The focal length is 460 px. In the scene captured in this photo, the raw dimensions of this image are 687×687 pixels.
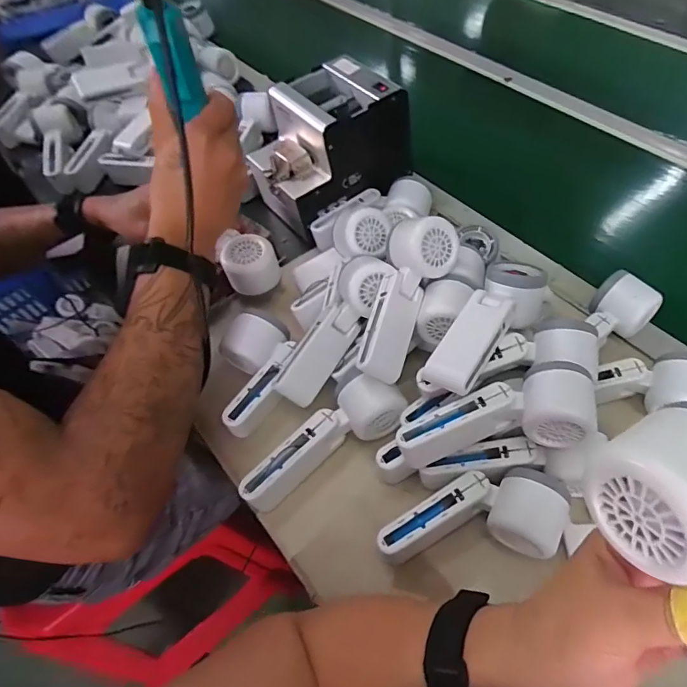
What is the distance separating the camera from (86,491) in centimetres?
34.1

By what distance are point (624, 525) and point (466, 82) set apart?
57.52 inches

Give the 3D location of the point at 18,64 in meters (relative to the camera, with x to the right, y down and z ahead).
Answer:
(-0.505, -0.446, 0.841)

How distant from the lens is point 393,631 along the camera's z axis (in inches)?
10.48

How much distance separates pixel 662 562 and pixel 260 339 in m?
0.40

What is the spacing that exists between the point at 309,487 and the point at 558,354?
259mm

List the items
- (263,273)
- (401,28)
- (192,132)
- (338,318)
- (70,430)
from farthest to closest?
(401,28)
(263,273)
(338,318)
(192,132)
(70,430)

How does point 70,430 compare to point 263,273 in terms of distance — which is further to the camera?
point 263,273

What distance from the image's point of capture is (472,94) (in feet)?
4.46

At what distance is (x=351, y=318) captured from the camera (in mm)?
470

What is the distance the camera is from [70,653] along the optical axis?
2.284 ft

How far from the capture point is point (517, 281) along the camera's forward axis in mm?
415

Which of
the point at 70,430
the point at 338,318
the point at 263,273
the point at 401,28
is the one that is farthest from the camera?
the point at 401,28

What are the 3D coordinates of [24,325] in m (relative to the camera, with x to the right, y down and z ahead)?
(-0.692, -0.038, 1.165)

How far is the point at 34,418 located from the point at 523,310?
38.4 cm

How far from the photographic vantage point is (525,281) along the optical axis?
0.42 metres

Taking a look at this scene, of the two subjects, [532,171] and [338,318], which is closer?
[338,318]

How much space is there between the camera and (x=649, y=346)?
1.513 ft

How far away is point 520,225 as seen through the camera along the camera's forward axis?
5.096 feet

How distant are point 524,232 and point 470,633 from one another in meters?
1.54

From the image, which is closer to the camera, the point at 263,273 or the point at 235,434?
the point at 235,434

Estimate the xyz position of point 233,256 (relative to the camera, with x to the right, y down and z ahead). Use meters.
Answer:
(-0.111, -0.094, 0.525)

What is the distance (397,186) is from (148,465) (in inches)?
16.42
